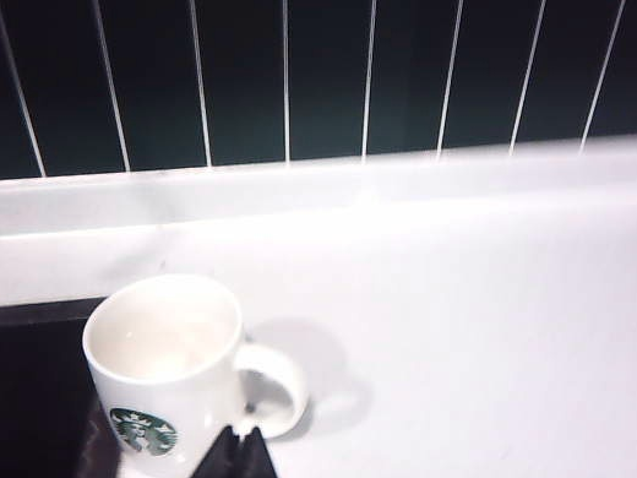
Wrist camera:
Prompt: does the camera sit more than 300 millimetres from pixel [83, 28]
Response: yes

Prompt: What's the camera depth reading for pixel [632, 348]?
Response: 419 millimetres

Prompt: Now determine: pixel [159, 92] or pixel [505, 457], which is farther from the camera?
Response: pixel [159, 92]

